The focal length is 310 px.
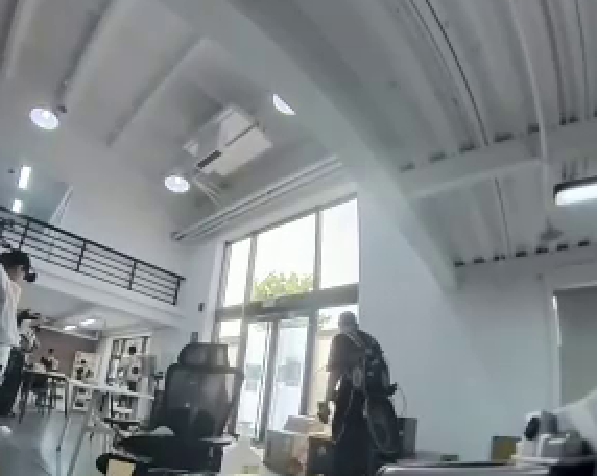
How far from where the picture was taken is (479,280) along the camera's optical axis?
3.717 m

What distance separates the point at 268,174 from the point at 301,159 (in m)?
0.700

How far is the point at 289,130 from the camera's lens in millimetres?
5925

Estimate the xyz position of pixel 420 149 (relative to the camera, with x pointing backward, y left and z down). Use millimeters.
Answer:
(-2325, -868, -636)

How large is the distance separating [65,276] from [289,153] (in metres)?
4.695

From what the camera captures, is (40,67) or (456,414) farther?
(40,67)

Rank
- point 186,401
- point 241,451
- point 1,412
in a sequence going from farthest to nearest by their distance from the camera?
point 1,412, point 186,401, point 241,451

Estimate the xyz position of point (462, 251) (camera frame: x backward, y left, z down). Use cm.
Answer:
(-361.4, -185.3, 9.3)

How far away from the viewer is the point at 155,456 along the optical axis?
112.2 centimetres

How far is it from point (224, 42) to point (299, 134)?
471.3 centimetres

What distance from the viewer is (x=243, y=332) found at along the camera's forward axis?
5.523 meters

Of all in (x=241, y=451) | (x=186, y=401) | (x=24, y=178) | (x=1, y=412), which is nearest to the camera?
(x=241, y=451)

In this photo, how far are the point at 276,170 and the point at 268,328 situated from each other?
2.916 meters

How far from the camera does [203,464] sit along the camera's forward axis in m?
1.242

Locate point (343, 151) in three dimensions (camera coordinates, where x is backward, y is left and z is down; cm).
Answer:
(-203.2, -28.2, -53.2)

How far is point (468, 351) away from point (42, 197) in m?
8.151

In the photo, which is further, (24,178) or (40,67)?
(24,178)

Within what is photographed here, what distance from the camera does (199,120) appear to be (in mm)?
5692

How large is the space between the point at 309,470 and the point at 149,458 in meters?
2.659

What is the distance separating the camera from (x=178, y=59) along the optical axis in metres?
4.781

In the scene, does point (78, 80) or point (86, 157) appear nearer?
point (78, 80)

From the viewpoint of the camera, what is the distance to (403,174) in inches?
96.48

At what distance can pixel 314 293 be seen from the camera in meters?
5.172
